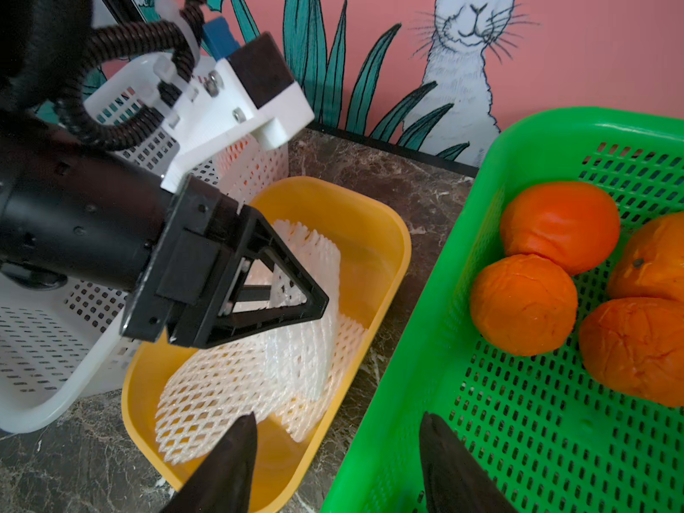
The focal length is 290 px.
Operator: Give the depth of point (339, 423) relative to the camera.
Robot: 0.239 m or so.
Operator: How far does the camera sit from the green perforated basket @ (550, 443)?
Robot: Depth: 0.208 m.
Operator: I wonder if point (351, 254) is further away from the camera than the yellow plastic tray @ (399, 248). (Y/N)
Robot: Y
Operator: How far does point (272, 323) lie from the point of view of this shot?
Robot: Maybe 0.162 m.
Operator: Point (634, 463) — depth?
Robot: Point (634, 463) sits about 0.199 m away.
Operator: Camera-to-point (178, 212) range?
Robot: The camera is 0.117 m from point (178, 212).
Operator: Q: distance between point (178, 212) and the yellow plastic tray @ (399, 248)?
Robot: About 0.176 m apart.
